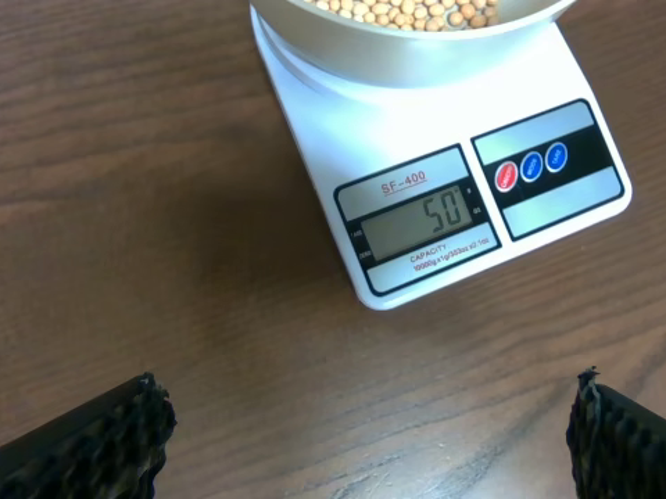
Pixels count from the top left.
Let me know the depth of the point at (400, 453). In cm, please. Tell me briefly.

Roughly 20.8 centimetres from the viewpoint.

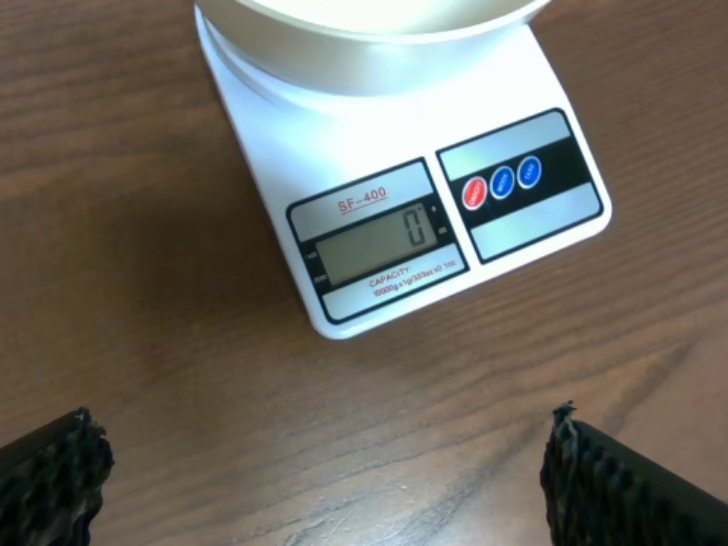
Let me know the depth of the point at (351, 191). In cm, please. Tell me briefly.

Roughly 21.6 centimetres from the viewpoint.

